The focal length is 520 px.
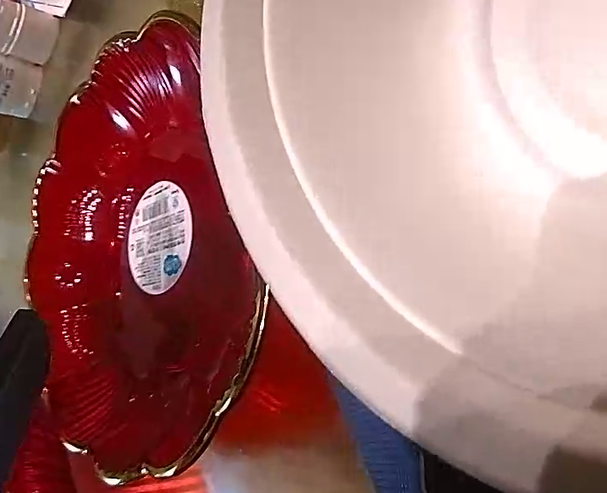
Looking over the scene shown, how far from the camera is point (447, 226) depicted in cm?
9.3

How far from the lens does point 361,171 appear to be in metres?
0.092

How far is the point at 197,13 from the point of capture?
207mm

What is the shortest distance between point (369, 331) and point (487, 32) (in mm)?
80

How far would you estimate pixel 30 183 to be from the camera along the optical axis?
1.222ft

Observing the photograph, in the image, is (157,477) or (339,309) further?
(157,477)

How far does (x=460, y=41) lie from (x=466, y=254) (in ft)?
0.169

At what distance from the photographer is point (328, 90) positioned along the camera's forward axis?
9.6 cm

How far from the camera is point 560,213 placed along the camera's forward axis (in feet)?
0.326

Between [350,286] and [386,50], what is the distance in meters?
0.056

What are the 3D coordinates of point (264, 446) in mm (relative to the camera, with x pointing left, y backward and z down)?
(12, -190, 77)

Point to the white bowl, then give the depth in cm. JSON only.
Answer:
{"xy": [576, 50], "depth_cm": 10.0}

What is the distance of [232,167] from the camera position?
0.086 metres

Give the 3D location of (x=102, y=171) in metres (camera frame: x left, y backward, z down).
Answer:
(0.083, -0.205, -0.031)

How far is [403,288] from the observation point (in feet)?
0.260

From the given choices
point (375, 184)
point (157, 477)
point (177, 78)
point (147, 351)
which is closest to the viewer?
point (375, 184)

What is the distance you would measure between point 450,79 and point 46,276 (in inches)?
7.44

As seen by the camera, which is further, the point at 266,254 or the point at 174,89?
the point at 174,89
